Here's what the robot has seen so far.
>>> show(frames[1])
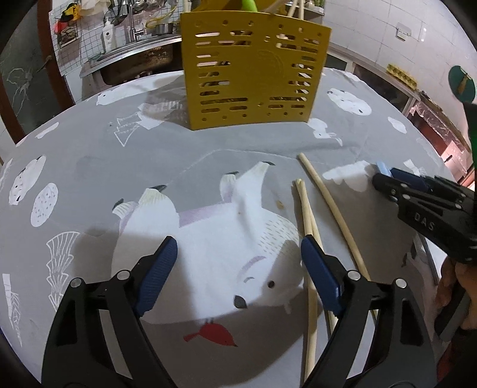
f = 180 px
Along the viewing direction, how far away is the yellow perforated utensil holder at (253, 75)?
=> 157 millimeters
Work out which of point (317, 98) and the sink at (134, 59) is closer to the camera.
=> point (317, 98)
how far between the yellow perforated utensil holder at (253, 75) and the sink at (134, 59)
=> 922 millimeters
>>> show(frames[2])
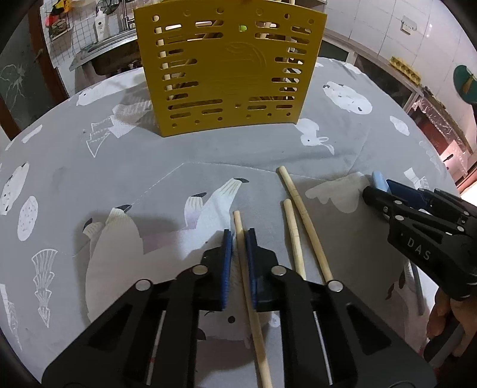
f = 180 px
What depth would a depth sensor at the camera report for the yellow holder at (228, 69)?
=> 127 millimeters
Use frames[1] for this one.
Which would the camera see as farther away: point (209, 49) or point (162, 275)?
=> point (209, 49)
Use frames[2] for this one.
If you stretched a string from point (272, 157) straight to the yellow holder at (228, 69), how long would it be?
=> 87 millimeters
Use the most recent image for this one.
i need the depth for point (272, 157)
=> 163 millimeters
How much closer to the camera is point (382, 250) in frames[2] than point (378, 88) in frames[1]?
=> 947 millimeters
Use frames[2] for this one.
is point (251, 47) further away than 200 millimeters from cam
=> no
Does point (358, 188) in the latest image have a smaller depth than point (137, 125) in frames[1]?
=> yes
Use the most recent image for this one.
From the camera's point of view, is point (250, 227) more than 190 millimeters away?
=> no
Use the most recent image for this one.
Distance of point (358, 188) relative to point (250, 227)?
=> 115 millimeters
